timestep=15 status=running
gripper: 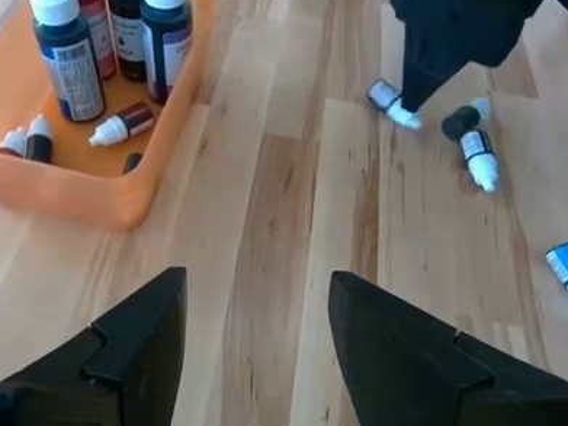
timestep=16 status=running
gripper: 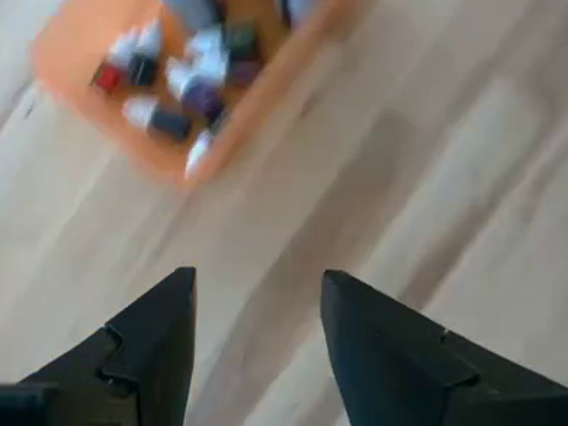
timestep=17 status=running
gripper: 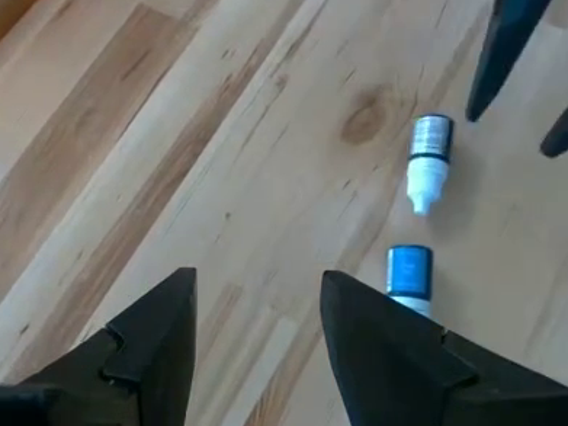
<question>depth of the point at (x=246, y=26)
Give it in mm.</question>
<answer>273 mm</answer>
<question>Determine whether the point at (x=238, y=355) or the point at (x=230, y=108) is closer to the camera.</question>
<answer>the point at (x=238, y=355)</answer>
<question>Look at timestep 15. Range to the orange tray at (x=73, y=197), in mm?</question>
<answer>262 mm</answer>
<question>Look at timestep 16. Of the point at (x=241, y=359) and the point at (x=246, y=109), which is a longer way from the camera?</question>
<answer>the point at (x=241, y=359)</answer>
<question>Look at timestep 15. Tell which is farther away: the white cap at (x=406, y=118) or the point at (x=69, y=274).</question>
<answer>the white cap at (x=406, y=118)</answer>
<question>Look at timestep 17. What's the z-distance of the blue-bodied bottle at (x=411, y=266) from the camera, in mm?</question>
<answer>217 mm</answer>
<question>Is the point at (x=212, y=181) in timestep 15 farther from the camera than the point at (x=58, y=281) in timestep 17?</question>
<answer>yes</answer>
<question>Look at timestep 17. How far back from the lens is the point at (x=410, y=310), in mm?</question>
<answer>88 mm</answer>
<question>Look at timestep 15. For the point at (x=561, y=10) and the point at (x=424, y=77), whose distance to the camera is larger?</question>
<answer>the point at (x=561, y=10)</answer>
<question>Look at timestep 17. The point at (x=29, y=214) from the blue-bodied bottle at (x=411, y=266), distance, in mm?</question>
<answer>193 mm</answer>
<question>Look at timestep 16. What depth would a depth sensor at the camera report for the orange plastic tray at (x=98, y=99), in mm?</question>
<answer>303 mm</answer>
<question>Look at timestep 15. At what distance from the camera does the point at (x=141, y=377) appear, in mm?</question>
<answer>63 mm</answer>
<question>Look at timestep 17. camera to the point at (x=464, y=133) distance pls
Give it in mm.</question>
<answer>258 mm</answer>
